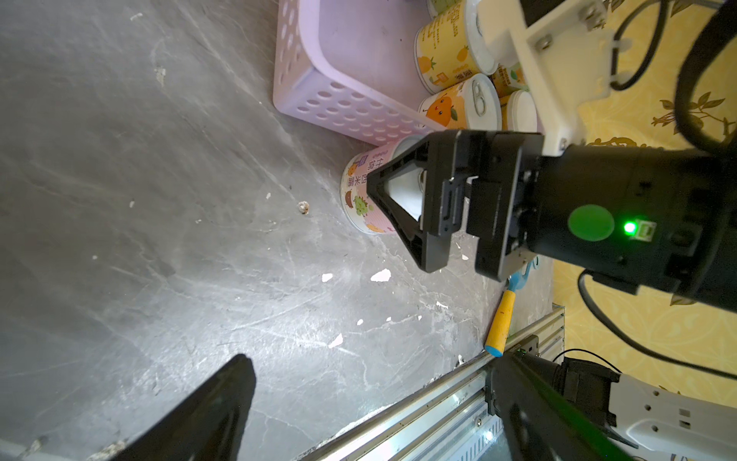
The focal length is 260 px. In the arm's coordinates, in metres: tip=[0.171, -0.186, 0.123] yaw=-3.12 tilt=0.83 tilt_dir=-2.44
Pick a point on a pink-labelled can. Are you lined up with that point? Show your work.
Pink-labelled can: at (364, 215)
Going straight down, the gripper lands at: (263, 299)
Offset right in the picture ≈ 0.073 m
Offset up in the picture ≈ 0.057 m
Picture right, in the arm's axes = (cos(yaw), sin(yaw)) = (cos(-3.12), sin(-3.12)) = (-1.000, -0.022)
Picture up, in the arm's axes = (-sin(yaw), cos(yaw)) = (0.022, -1.000)
Move = offset right * picture right + offset up * picture up = 0.073 * (-1.000, -0.022) + 0.057 * (0.022, -1.000) = (-0.072, -0.059) m
Target = tip + move = (0.171, -0.186) + (-0.072, -0.059) = (0.099, -0.245) m
Length of the move = sqrt((-0.072)^2 + (-0.059)^2) = 0.093 m
Lined up (within 0.02 m)? 0.093 >= 0.02, so no
